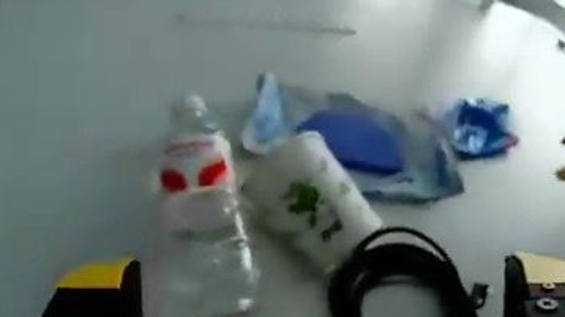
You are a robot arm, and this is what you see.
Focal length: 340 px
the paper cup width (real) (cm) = 6.7
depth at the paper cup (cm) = 20.8
